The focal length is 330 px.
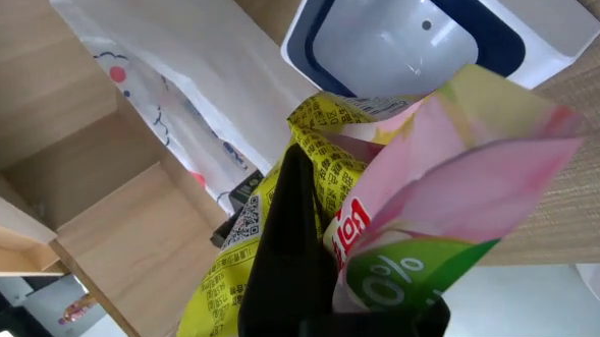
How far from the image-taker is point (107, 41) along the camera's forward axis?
282 mm

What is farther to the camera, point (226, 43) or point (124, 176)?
point (124, 176)

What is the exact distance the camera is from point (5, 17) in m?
0.336

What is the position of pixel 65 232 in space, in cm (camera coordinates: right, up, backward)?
(-44.2, -12.1, -60.5)

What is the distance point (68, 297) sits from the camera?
1825 mm

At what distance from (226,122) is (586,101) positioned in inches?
8.33

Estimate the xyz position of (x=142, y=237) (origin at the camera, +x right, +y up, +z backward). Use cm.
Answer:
(-32.5, -14.3, -66.8)

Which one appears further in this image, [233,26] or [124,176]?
[124,176]

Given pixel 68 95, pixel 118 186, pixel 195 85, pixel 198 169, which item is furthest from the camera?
pixel 118 186

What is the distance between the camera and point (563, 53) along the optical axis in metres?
0.128

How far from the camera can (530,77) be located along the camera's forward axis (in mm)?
142

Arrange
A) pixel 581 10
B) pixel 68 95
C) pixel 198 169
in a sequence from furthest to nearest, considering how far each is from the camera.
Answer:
1. pixel 68 95
2. pixel 198 169
3. pixel 581 10

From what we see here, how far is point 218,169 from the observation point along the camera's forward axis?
344 mm

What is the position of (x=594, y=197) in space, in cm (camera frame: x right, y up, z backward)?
(16.4, -1.6, -18.9)

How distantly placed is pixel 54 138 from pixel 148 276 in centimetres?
32.2

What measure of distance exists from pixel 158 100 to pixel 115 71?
4.3cm

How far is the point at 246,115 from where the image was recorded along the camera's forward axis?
0.252 metres

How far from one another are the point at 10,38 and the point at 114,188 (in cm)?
35.0

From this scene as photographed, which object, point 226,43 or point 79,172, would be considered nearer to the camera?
point 226,43

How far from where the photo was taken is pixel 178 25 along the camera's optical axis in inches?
10.16

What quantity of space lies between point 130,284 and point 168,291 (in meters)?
0.074

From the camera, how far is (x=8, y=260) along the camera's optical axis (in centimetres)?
105.7

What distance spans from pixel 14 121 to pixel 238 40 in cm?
44.7
